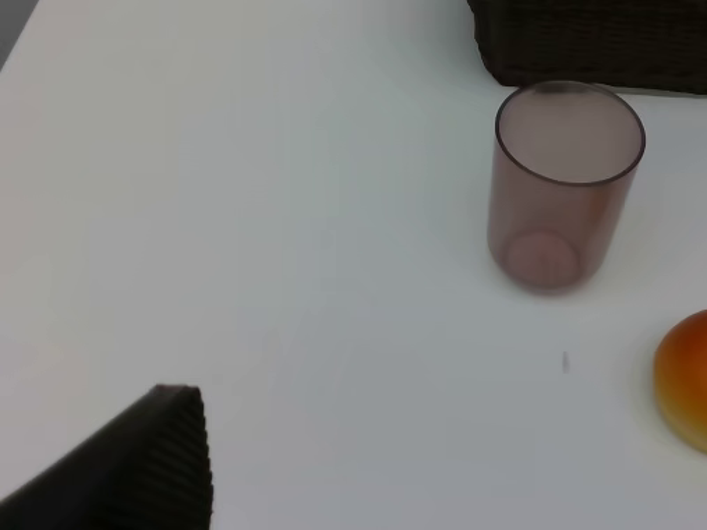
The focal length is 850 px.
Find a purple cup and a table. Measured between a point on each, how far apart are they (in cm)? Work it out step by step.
Purple cup: pixel (565, 188), depth: about 37.9 cm
Table: pixel (253, 211), depth: about 48.7 cm
Gap in the image plane: about 16.4 cm
Depth gap = 48.7 - 37.9 = 10.8 cm
Straight-line distance = sqrt(gap in the image plane^2 + depth gap^2) = sqrt(16.4^2 + 10.8^2) = 19.6 cm
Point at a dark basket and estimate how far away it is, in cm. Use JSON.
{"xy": [656, 28], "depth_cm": 49.8}
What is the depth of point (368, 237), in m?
0.478
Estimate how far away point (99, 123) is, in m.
0.525
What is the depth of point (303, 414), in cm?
40.7
